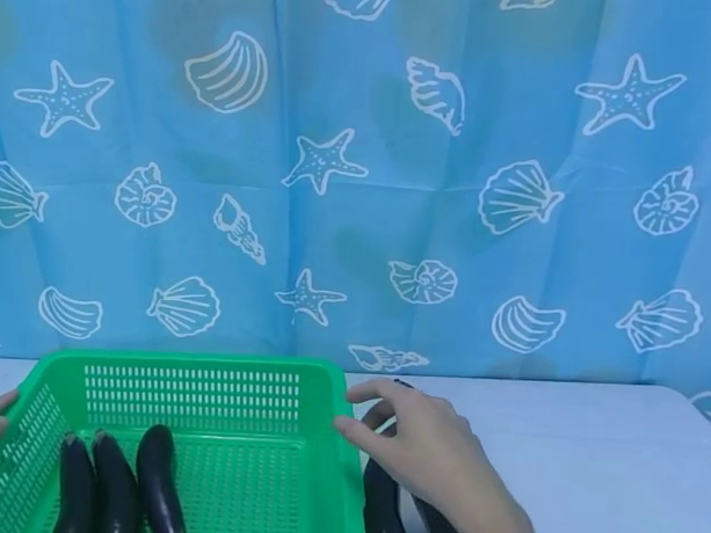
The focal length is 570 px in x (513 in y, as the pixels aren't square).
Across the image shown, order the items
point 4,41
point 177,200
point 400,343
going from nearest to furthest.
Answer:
point 4,41 < point 177,200 < point 400,343

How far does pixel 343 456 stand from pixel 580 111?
1.536ft

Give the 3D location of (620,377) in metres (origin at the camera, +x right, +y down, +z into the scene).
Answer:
(0.340, 0.158, 0.866)

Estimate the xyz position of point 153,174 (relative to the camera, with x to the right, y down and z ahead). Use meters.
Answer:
(-0.238, -0.121, 0.648)

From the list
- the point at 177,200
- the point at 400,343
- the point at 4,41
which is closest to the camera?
the point at 4,41

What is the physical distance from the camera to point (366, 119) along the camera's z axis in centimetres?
63.4

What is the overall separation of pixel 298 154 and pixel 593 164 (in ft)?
1.088

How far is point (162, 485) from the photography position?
0.575 m

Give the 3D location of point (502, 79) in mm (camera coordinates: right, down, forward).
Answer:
(151, -218, 622)

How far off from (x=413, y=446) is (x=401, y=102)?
0.381 m

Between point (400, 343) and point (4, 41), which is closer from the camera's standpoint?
point (4, 41)

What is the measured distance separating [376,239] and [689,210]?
1.162 feet

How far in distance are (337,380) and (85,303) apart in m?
0.349

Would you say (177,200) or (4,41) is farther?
(177,200)

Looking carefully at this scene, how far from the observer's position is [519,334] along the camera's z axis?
0.804 m

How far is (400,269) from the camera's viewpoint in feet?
2.396

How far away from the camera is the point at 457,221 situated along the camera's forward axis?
2.301 ft

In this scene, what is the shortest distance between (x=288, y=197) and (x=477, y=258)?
0.246 meters

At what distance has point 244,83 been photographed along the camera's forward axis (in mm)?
590

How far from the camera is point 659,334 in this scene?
0.831 m

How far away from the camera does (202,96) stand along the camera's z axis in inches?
23.39

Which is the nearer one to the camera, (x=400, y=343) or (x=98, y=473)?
(x=98, y=473)

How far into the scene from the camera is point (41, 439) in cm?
58.2
